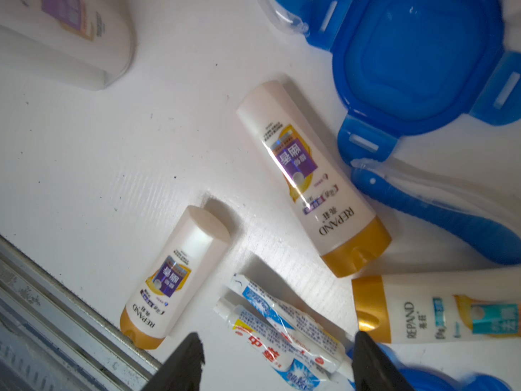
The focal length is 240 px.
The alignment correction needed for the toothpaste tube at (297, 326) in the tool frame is 0.6 in to the right and 2.2 in down.
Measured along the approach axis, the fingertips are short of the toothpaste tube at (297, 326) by 2.2 in.
